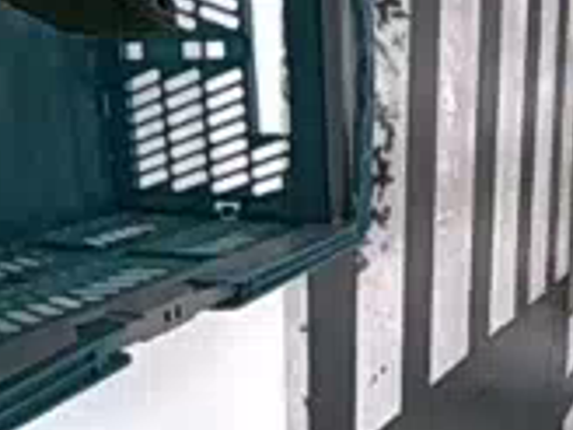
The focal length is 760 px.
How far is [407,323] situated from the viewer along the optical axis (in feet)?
9.642

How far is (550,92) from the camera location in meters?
5.017

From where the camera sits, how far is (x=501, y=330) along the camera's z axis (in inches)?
166.19

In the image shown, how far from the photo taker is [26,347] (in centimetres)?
24.7

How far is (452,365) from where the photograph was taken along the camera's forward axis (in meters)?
3.475

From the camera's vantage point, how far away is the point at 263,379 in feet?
2.039

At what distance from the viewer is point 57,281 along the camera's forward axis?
1.084 ft

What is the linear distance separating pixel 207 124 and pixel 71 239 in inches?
3.70

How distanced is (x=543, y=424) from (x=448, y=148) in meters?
3.267

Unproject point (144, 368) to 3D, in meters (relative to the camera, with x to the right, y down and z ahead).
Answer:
(-0.086, 0.098, 0.507)

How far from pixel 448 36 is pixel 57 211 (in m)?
2.944

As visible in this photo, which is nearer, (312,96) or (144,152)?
(312,96)

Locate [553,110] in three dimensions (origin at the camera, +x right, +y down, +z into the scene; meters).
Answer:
(1.871, -0.752, 5.133)

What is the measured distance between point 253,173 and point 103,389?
162 millimetres

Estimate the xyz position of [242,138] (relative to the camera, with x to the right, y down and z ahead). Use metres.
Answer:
(-0.021, -0.041, 0.430)

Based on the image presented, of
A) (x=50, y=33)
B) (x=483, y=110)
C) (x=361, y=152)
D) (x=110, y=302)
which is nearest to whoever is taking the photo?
(x=110, y=302)

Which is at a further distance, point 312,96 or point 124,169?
point 124,169

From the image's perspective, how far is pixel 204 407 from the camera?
560 millimetres

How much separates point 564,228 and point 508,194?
1910 millimetres

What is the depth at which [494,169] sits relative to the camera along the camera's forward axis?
12.813ft

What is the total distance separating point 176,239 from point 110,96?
117 millimetres

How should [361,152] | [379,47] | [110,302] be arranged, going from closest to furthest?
1. [110,302]
2. [361,152]
3. [379,47]
